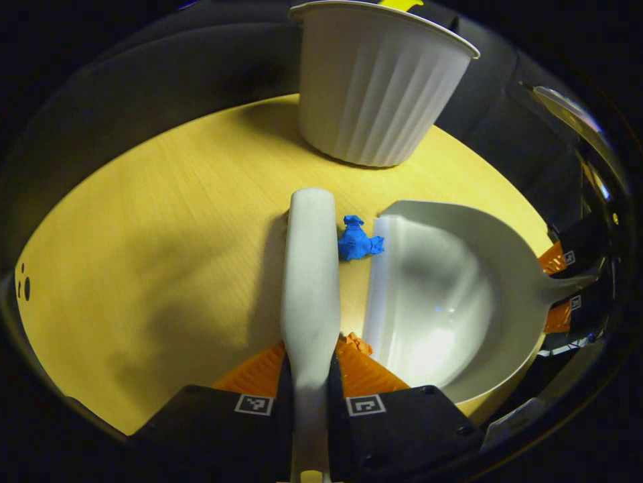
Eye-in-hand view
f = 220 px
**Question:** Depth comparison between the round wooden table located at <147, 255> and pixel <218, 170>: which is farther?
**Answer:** pixel <218, 170>

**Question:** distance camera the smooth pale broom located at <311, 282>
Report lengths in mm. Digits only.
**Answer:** 121

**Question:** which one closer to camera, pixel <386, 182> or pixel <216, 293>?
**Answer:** pixel <216, 293>

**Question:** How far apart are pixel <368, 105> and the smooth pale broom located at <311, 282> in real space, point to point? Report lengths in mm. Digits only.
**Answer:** 194

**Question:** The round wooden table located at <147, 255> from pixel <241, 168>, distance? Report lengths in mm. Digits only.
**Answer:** 158

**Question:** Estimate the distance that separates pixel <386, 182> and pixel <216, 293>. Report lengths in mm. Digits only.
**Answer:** 233

